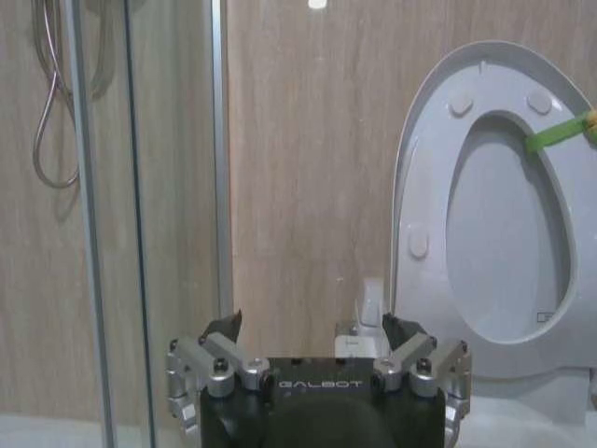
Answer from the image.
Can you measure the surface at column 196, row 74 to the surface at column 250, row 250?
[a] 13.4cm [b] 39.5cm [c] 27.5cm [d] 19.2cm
[b] 39.5cm
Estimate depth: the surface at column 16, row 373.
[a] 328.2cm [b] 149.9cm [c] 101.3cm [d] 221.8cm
[c] 101.3cm
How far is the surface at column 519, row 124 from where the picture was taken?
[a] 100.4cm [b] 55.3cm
[b] 55.3cm
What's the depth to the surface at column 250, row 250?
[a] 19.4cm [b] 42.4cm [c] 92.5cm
[c] 92.5cm
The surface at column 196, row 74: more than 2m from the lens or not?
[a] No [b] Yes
[a] No
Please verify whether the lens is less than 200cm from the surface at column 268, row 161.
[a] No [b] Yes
[b] Yes
